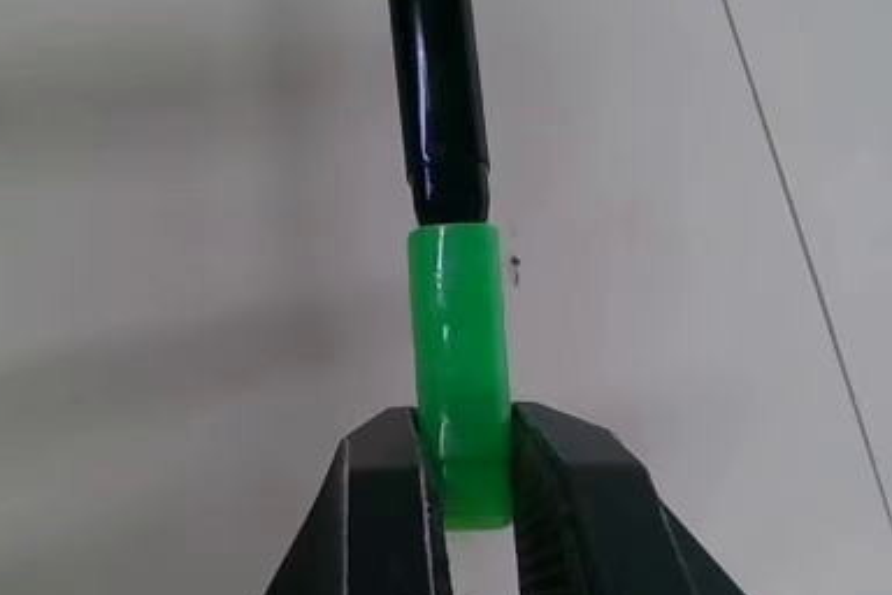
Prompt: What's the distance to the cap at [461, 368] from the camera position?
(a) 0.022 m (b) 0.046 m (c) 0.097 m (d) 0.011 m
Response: (c) 0.097 m

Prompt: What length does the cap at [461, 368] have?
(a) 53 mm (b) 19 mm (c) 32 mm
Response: (c) 32 mm

